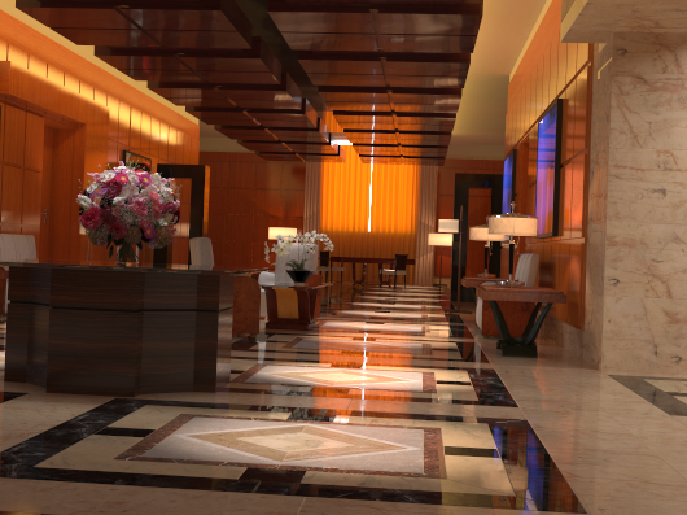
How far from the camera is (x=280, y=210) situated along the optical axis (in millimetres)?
34295

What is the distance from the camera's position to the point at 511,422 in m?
6.21

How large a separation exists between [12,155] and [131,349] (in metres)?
9.42

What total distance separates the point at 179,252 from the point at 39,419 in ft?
68.0

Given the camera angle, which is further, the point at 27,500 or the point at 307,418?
the point at 307,418

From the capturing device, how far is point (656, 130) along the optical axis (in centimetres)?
931

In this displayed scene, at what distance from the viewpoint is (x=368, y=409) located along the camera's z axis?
6470 mm

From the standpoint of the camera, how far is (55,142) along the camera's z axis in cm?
1797

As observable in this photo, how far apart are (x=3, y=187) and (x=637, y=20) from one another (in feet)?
29.7

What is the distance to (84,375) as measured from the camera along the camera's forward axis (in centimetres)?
654

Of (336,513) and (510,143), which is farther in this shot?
(510,143)

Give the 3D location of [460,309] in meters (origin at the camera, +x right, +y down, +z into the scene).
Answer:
(1.94, 0.86, 19.16)

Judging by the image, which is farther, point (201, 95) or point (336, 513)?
point (201, 95)

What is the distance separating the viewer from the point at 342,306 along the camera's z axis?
18389mm

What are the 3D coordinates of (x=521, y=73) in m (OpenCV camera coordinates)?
(2.77, -2.86, 17.94)

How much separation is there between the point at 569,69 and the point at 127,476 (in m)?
8.48

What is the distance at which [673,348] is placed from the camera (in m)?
9.31

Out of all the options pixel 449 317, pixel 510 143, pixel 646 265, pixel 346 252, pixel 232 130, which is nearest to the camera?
pixel 646 265

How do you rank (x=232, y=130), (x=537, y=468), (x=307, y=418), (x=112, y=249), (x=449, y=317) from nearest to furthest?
(x=537, y=468), (x=307, y=418), (x=112, y=249), (x=449, y=317), (x=232, y=130)

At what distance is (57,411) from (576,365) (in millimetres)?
5209

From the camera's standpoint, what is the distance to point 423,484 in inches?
174

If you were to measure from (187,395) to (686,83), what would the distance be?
498cm

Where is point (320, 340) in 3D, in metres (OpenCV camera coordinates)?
(-0.23, 0.81, 11.27)
